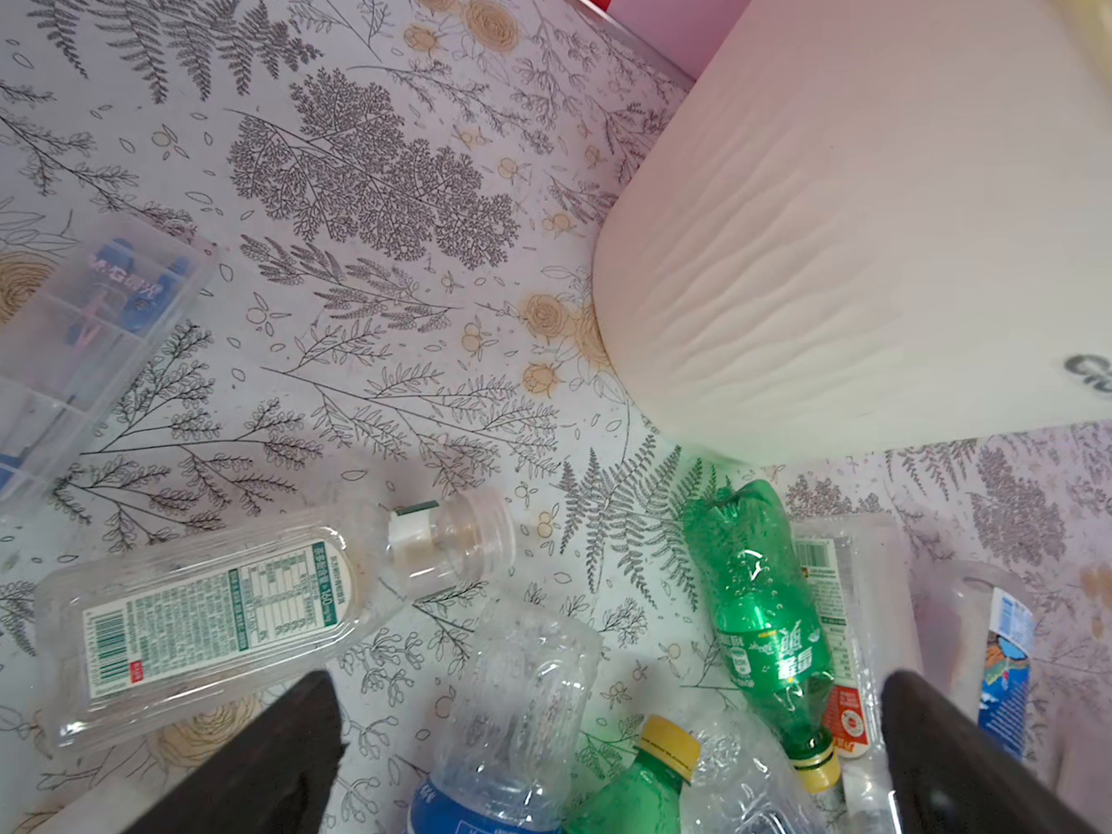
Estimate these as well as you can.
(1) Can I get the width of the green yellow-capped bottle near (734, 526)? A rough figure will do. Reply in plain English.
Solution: Somewhere near 2 in.
